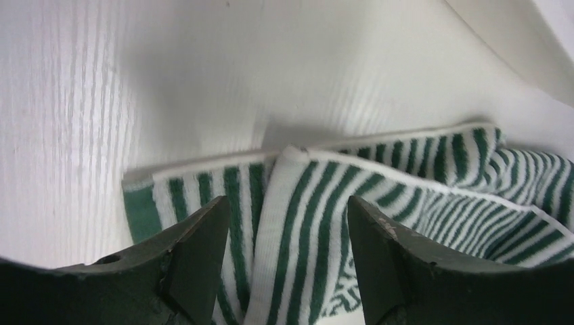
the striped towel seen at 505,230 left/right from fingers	Right by 24.9 cm.
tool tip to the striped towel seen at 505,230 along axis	7.0 cm.
